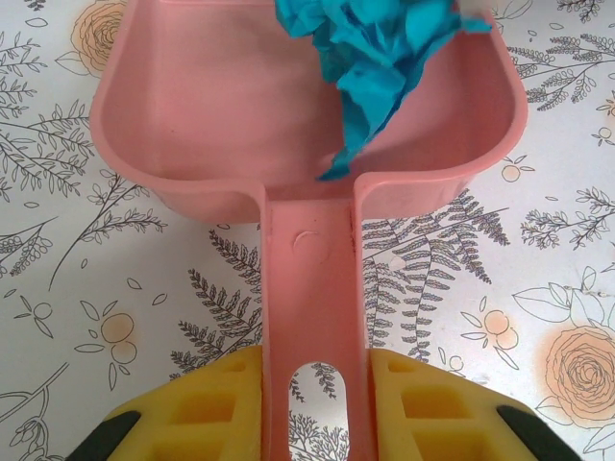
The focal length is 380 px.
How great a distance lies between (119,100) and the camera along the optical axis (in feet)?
0.425

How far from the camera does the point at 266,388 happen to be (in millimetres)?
78

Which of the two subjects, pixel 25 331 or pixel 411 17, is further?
pixel 25 331

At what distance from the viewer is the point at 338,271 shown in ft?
0.302

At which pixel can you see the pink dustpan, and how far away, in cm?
(222, 115), 15.8 cm

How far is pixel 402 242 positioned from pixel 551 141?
87mm

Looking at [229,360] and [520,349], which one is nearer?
[229,360]

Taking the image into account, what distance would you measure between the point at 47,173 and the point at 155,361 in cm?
9.2

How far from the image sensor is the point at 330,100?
161 mm

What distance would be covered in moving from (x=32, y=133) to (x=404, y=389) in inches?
7.03

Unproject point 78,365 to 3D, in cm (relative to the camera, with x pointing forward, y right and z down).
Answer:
(14.5, -9.1, 5.3)

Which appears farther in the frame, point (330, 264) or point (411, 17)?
point (411, 17)

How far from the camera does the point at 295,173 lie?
0.152m

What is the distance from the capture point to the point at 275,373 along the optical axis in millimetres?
86

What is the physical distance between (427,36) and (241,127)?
0.257 feet

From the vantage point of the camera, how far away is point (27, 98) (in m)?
0.162

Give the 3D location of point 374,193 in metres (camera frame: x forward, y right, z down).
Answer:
(0.100, 0.017, -0.010)

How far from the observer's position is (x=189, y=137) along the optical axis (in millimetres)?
154
